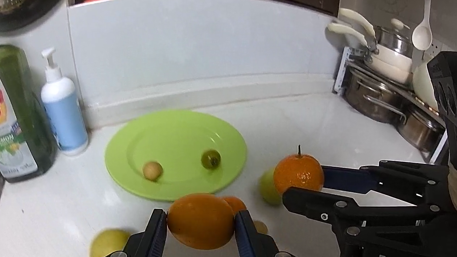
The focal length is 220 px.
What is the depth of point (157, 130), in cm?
39.8
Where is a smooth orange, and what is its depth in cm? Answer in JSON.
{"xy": [201, 221], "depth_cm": 11.0}
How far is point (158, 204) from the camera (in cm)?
28.2
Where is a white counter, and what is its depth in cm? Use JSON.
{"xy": [312, 126], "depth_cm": 44.7}
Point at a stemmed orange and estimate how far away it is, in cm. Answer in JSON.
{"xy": [298, 174], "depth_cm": 14.9}
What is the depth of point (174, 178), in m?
0.31
